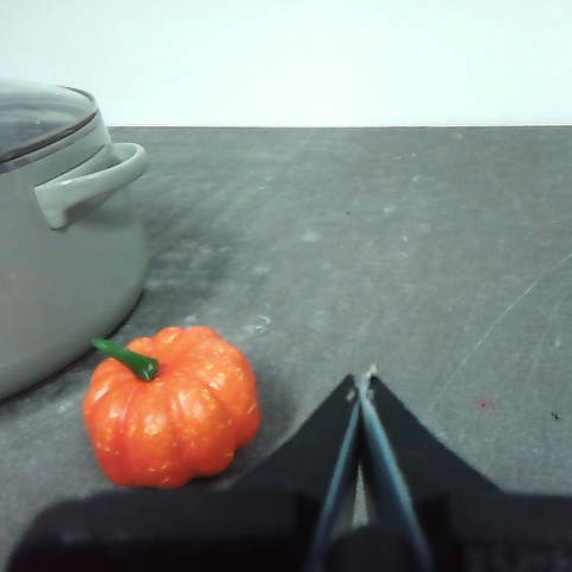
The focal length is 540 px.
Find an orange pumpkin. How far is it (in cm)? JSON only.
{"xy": [169, 404], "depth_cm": 23.9}
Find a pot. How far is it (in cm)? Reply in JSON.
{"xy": [58, 241], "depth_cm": 29.4}
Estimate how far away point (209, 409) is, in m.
0.240
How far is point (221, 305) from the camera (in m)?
0.395
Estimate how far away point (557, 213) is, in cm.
48.8
